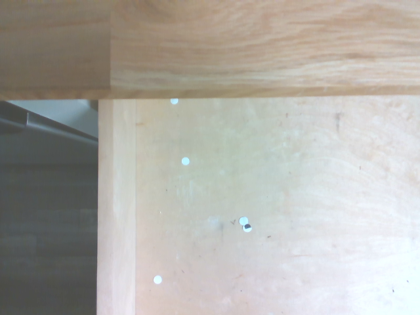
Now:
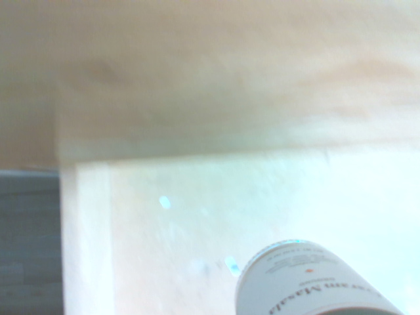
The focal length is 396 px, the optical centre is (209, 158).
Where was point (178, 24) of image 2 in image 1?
out of view
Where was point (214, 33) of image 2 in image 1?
out of view
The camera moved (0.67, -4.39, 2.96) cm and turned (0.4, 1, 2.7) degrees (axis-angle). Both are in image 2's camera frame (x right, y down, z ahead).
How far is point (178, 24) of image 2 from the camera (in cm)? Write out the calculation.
In image 1: out of view, so can't triangulate
Depth: about 18.9 cm
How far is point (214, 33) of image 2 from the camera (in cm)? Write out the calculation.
In image 1: out of view, so can't triangulate
Depth: about 18.9 cm
